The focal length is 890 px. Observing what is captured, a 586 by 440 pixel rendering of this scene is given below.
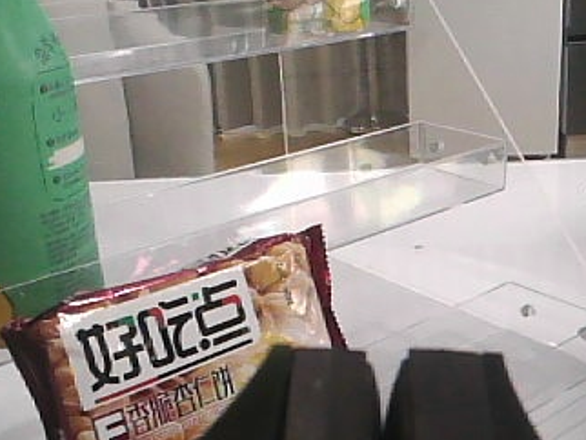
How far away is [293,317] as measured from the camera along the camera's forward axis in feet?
1.306

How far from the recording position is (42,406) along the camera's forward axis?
34.8cm

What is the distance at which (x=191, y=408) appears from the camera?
0.368 metres

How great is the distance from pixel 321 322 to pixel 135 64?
16.8 centimetres

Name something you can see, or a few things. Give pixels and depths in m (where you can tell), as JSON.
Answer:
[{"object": "clear acrylic shelf", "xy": [352, 179]}, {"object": "dark red-brown snack bag", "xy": [177, 362], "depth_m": 0.366}]

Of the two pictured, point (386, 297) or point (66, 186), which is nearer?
point (66, 186)

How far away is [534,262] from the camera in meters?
0.672

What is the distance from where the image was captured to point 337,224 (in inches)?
18.29

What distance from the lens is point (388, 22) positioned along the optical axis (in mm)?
552

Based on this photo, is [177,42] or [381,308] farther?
[381,308]

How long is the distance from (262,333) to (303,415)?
0.294m

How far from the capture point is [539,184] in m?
0.838

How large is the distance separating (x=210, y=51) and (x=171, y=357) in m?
0.194

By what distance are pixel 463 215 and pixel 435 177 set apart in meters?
0.285

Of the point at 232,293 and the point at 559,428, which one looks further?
the point at 559,428

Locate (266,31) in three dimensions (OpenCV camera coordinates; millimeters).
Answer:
(-15, -107, 509)

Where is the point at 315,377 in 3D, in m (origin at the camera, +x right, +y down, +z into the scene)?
(0.003, 0.019, 0.106)

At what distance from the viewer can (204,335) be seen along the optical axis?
373 mm
